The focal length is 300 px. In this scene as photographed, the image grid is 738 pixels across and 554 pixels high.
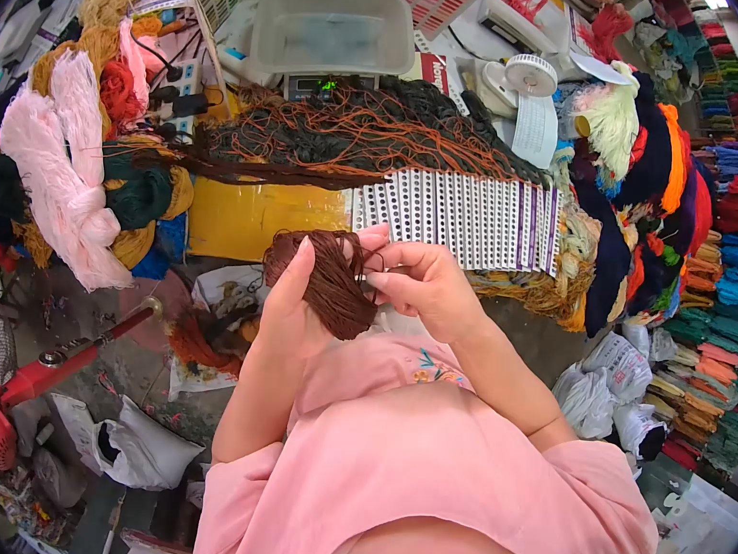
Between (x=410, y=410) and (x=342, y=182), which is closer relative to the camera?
(x=410, y=410)

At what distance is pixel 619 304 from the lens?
72.5 centimetres

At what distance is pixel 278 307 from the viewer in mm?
207

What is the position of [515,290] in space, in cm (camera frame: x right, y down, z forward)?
(37.2, 3.5, 69.4)

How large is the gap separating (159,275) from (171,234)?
8.7 cm

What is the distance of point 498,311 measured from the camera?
1.411 metres

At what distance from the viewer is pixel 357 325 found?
0.837ft

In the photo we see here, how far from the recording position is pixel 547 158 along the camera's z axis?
614mm

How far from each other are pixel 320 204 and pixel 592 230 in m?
0.753

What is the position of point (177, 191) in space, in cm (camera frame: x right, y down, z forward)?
(-32.9, -14.7, 41.8)

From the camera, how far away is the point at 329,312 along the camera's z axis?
0.760 feet

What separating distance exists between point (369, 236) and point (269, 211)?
1.266ft

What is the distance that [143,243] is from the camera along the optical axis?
40.1 centimetres

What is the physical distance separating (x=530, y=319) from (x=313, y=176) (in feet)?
4.609

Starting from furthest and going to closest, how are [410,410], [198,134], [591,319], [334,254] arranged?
1. [591,319]
2. [198,134]
3. [410,410]
4. [334,254]

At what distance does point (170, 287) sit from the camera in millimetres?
1003

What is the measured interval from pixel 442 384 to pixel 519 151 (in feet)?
2.010

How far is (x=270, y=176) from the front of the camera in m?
0.535

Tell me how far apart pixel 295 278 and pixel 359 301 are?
6.4cm

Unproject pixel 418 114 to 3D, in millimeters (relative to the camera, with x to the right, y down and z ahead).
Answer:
(99, -322, 520)

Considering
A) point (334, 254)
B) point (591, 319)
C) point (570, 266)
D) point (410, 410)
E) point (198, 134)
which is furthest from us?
point (591, 319)

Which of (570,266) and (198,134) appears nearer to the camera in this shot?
(198,134)
